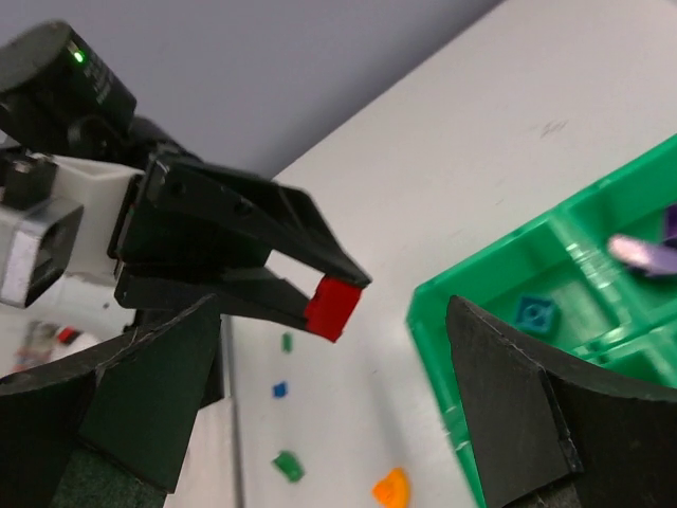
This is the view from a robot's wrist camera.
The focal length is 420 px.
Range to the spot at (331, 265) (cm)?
22.7
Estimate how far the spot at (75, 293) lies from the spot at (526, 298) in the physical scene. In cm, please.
50.9
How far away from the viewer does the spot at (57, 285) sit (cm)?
48.6
